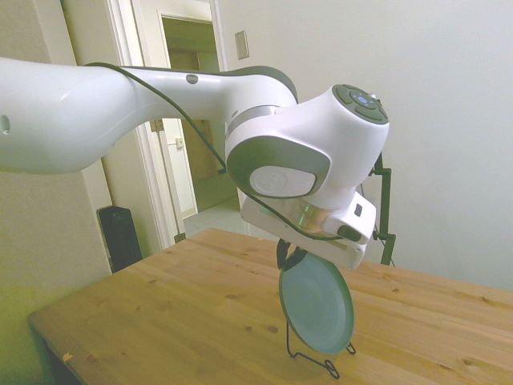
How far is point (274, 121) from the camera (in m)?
0.318
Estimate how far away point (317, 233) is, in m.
0.460
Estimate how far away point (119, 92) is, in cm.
33.4
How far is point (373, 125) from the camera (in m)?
0.308
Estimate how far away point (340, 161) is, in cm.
33.4
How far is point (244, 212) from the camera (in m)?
0.494
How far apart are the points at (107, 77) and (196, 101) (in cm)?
10.6
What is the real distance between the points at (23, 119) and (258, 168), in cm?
21.1
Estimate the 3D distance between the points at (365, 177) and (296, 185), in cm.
8.5
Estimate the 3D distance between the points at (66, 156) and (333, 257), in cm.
36.8
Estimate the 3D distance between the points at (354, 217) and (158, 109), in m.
0.284
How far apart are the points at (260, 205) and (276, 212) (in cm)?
2.7
